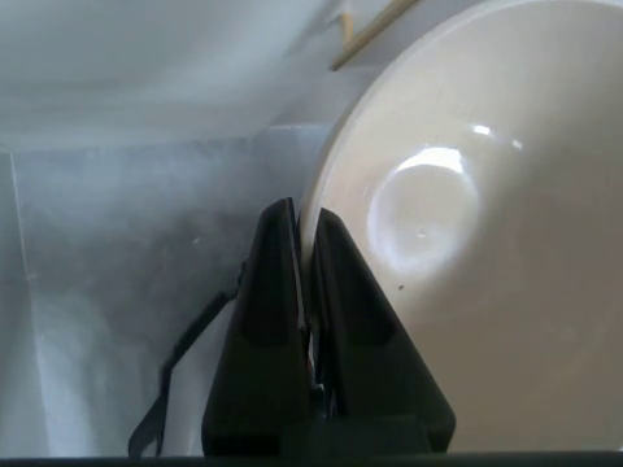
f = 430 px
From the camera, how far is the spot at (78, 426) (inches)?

29.8 inches

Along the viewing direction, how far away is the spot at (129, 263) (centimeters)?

77.7 centimeters

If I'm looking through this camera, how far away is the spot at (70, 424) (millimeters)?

751 millimeters

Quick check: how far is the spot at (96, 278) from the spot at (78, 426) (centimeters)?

28.8 centimeters

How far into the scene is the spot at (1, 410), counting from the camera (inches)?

22.4 inches

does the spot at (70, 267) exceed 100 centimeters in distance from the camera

no

